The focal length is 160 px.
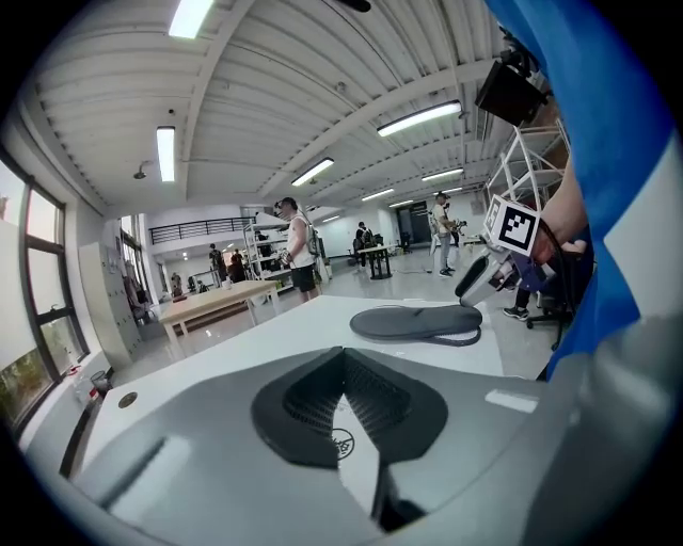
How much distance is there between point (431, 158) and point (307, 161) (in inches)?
127.92

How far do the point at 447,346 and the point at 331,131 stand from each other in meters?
2.985

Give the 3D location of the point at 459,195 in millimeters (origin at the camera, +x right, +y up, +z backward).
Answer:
(4574, 2825, -5029)

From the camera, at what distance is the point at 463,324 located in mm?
260

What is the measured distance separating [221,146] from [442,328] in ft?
10.570

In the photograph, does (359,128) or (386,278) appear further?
(386,278)

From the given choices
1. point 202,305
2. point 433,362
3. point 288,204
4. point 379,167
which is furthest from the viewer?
point 379,167

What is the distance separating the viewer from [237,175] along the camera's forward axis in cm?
275.2

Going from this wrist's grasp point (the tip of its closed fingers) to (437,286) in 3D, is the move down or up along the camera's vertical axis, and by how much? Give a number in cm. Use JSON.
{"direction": "down", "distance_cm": 25.6}

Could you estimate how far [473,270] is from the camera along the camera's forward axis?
0.859 ft

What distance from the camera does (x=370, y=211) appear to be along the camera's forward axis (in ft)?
16.574

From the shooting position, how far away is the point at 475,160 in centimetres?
337.2

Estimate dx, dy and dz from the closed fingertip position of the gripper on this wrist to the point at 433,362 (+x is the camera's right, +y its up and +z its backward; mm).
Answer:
(148, -102, -114)

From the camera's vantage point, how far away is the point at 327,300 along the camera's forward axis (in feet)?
2.069

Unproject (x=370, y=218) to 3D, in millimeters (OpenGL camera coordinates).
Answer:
(1003, 1672, -5070)

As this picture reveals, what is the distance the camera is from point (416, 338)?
11.28 inches

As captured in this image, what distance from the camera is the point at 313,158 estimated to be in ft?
9.738

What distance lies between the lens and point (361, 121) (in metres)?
1.839

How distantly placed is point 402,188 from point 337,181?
7.950 ft

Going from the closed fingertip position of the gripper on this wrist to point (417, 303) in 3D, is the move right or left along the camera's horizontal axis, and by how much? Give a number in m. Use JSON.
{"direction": "right", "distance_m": 0.223}

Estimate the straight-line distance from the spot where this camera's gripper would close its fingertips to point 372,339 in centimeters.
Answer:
24.4

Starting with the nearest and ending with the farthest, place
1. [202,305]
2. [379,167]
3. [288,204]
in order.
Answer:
[202,305], [288,204], [379,167]

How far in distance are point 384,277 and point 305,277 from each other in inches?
92.66

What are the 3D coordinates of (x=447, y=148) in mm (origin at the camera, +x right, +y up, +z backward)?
(2553, 2867, -2862)

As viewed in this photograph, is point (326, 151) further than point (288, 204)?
Yes

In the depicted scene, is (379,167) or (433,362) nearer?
(433,362)

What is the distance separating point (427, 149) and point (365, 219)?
2722 millimetres
